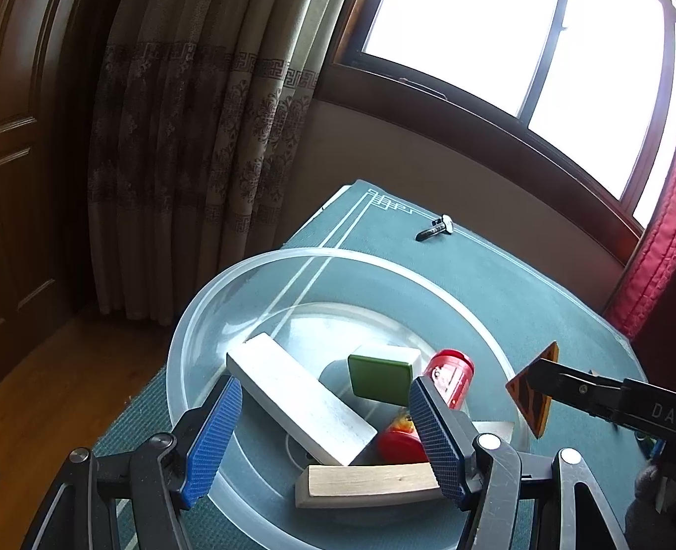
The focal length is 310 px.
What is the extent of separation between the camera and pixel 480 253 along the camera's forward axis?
1.510 ft

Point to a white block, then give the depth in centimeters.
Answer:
(303, 404), 14.3 centimeters

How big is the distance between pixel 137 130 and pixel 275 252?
0.660 meters

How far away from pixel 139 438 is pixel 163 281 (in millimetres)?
834

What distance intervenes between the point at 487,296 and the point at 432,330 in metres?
0.153

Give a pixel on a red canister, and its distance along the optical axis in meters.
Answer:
(446, 377), 0.172 meters

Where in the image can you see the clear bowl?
(204, 320)

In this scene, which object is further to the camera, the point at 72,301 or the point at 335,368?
the point at 72,301

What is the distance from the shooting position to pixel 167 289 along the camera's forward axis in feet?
2.762

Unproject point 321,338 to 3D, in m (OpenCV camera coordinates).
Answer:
(-0.012, 0.045, 0.209)

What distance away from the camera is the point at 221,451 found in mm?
82

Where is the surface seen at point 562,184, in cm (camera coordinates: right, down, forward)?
(60.7, -25.4, 63.0)

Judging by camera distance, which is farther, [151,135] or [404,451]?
[151,135]

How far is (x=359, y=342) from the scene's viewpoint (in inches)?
8.55

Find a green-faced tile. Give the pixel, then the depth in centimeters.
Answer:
(381, 378), 15.7 centimeters

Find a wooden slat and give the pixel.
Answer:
(367, 485)

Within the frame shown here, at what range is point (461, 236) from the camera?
48.8 centimetres

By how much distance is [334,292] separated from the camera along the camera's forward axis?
10.00 inches

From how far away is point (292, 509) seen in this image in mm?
109

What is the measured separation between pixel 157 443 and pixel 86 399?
0.971 m

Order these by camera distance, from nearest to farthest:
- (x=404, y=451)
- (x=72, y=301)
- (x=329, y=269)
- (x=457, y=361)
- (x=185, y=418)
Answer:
(x=185, y=418) < (x=404, y=451) < (x=457, y=361) < (x=329, y=269) < (x=72, y=301)

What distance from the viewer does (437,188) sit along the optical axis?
0.734 metres
